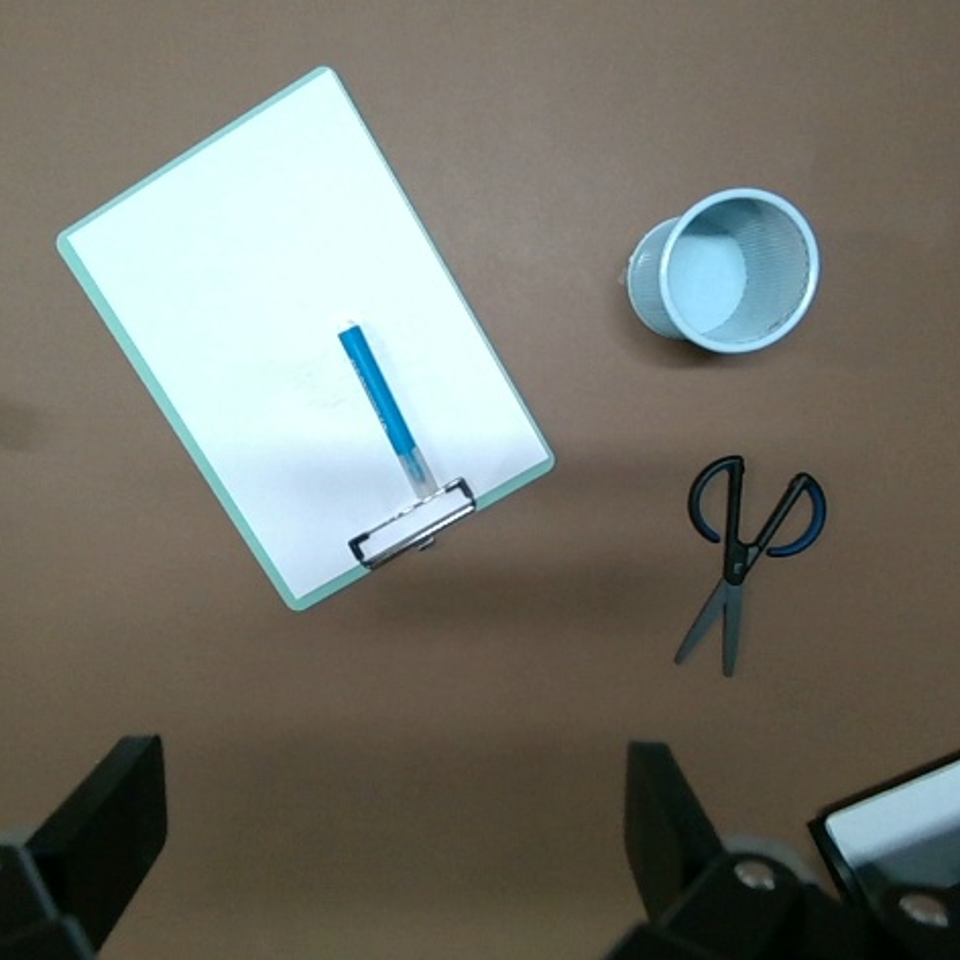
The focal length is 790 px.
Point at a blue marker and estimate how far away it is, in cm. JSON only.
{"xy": [352, 338], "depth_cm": 52.8}
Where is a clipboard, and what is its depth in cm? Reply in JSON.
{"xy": [230, 267], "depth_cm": 53.5}
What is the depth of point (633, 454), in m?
0.56
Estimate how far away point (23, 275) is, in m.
0.54
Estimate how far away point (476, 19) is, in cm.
50.8
